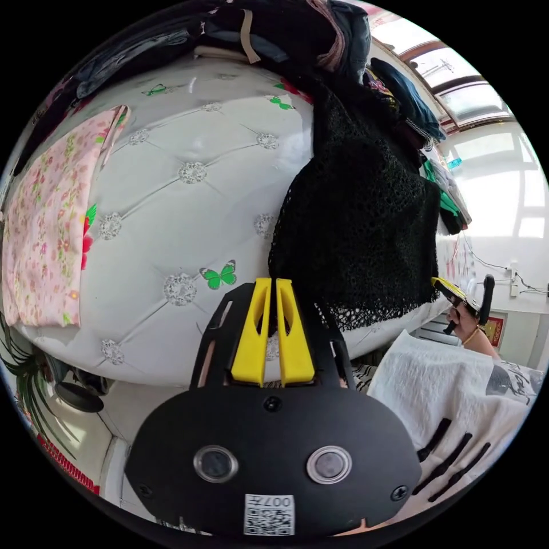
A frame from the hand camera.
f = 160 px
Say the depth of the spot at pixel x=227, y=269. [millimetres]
The spot at pixel x=227, y=269 sits about 194 mm away.
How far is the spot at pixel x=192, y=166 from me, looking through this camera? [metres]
Estimated at 0.176 m.
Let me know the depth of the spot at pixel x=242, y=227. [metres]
The camera is 0.201 m from the spot at pixel x=242, y=227.
